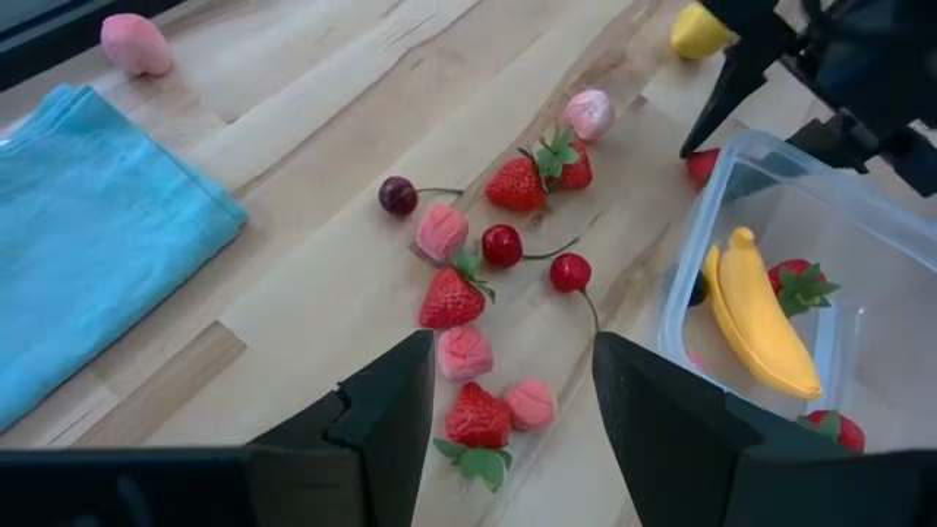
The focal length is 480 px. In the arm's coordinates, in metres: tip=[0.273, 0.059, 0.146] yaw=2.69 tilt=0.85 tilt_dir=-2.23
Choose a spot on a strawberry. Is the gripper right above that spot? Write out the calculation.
Strawberry: pixel (454, 302)
Spot straight below the gripper: (425, 442)
Gap right in the image ≈ 0.007 m
Gap up in the image ≈ 0.065 m
Image right, in the arm's axes = (cos(yaw), sin(yaw)) = (cos(2.69), sin(2.69)) = (-0.900, 0.436)
Image up, in the arm's axes = (-sin(yaw), cos(yaw)) = (-0.436, -0.900)
Move = gap right × image right + gap up × image up = 0.007 × (-0.900, 0.436) + 0.065 × (-0.436, -0.900) = (-0.035, -0.055) m
Goal = tip + move = (0.273, 0.059) + (-0.035, -0.055) = (0.238, 0.004) m
Length of the move = √((-0.035)² + (-0.055)²) = 0.065 m
Lined up (within 0.02 m)? 0.065 ≥ 0.02, so no
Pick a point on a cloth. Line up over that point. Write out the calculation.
Cloth: pixel (114, 217)
Spot straight below the gripper: (425, 442)
Gap right in the image ≈ -0.168 m
Gap up in the image ≈ 0.102 m
Image right, in the arm's axes = (cos(yaw), sin(yaw)) = (cos(2.69), sin(2.69)) = (-0.900, 0.436)
Image up, in the arm's axes = (-sin(yaw), cos(yaw)) = (-0.436, -0.900)
Move = gap right × image right + gap up × image up = -0.168 × (-0.900, 0.436) + 0.102 × (-0.436, -0.900) = (0.107, -0.165) m
Goal = tip + move = (0.273, 0.059) + (0.107, -0.165) = (0.380, -0.106) m
Length of the move = √(0.107² + (-0.165)²) = 0.197 m
Lined up to begin with (within 0.02 m)? 0.197 ≥ 0.02, so no
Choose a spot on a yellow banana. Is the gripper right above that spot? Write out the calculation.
Yellow banana: pixel (753, 322)
Spot straight below the gripper: (425, 442)
Gap right in the image ≈ 0.174 m
Gap up in the image ≈ 0.062 m
Image right, in the arm's axes = (cos(yaw), sin(yaw)) = (cos(2.69), sin(2.69)) = (-0.900, 0.436)
Image up, in the arm's axes = (-sin(yaw), cos(yaw)) = (-0.436, -0.900)
Move = gap right × image right + gap up × image up = 0.174 × (-0.900, 0.436) + 0.062 × (-0.436, -0.900) = (-0.184, 0.020) m
Goal = tip + move = (0.273, 0.059) + (-0.184, 0.020) = (0.089, 0.079) m
Length of the move = √((-0.184)² + 0.020²) = 0.185 m
Lined up (within 0.02 m)? 0.185 ≥ 0.02, so no
